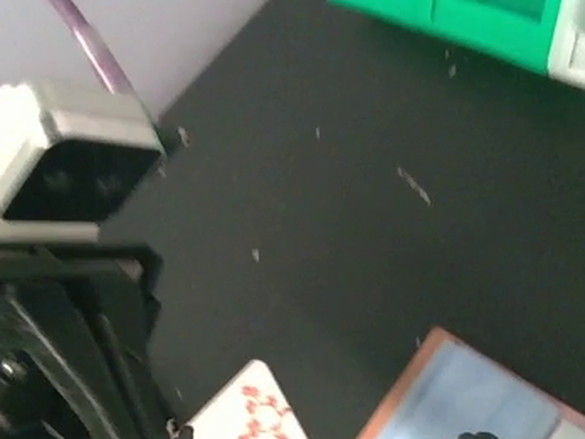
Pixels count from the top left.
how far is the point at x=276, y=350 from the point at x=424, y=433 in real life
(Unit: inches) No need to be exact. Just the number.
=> 5
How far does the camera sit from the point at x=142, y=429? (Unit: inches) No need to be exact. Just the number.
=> 8
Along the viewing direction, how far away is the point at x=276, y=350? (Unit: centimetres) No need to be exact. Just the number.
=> 44
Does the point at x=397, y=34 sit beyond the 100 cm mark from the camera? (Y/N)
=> N
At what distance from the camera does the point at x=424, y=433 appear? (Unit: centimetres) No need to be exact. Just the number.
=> 34
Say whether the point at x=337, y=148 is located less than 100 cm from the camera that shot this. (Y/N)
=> Y
